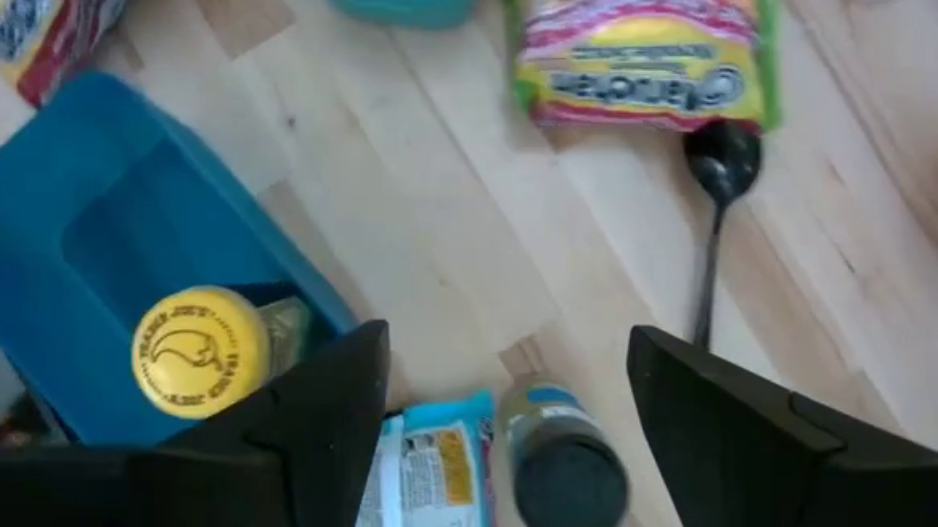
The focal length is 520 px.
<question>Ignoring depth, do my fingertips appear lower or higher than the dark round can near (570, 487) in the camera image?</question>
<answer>Higher</answer>
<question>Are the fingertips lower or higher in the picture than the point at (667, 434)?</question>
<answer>Higher</answer>
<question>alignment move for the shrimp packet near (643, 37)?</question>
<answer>Right 3.0 inches and up 2.6 inches</answer>
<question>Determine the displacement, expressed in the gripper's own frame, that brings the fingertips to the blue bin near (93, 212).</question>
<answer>Left 9.1 inches, down 1.1 inches and forward 7.9 inches</answer>
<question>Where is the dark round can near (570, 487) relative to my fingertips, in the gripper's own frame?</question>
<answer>Right 1.2 inches, down 3.7 inches and forward 2.2 inches</answer>
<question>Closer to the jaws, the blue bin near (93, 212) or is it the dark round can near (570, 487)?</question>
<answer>The dark round can</answer>
